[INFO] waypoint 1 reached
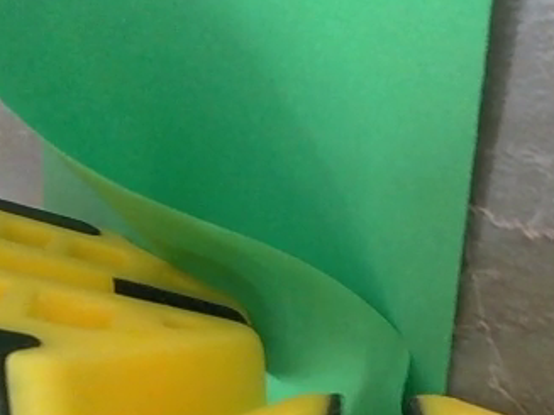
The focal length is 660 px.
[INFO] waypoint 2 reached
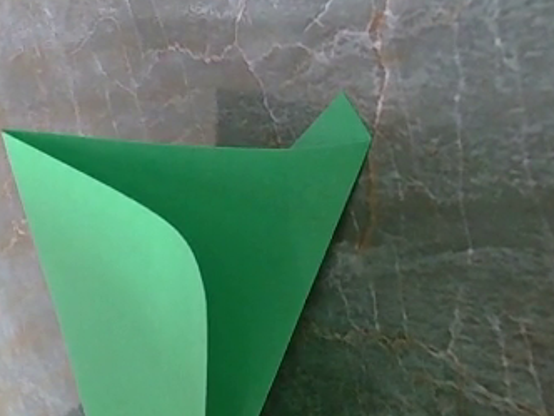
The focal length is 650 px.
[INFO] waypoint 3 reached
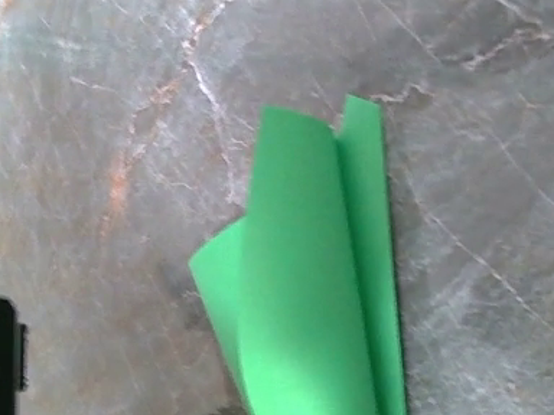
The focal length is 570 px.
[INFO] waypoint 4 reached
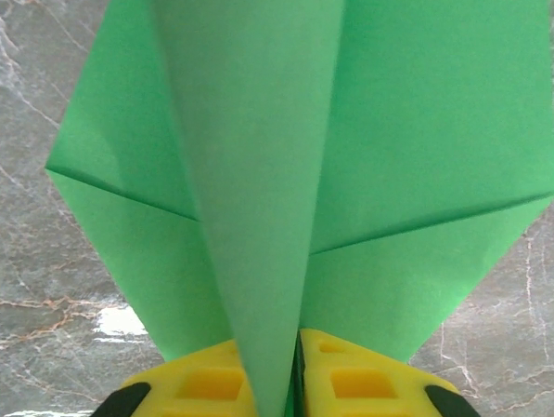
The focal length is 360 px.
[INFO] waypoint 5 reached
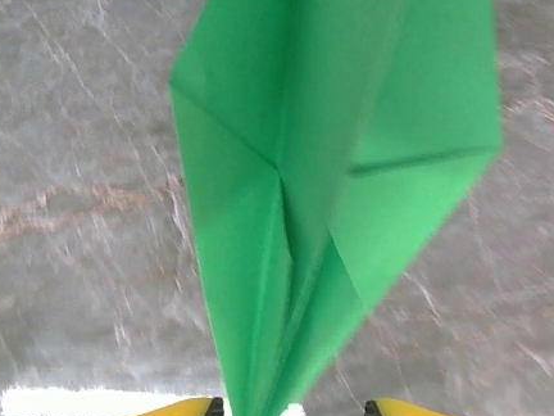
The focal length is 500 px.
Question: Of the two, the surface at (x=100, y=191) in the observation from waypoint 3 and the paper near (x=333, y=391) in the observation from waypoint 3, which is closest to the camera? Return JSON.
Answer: {"result": "paper near (x=333, y=391) in the observation from waypoint 3"}

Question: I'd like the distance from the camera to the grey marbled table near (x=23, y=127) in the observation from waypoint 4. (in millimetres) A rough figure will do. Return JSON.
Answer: {"result_mm": 70}

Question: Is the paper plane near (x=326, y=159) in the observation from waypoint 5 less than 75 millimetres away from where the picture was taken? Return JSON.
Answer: {"result": false}

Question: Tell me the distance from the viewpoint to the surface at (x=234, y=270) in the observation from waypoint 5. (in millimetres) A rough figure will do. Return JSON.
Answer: {"result_mm": 155}

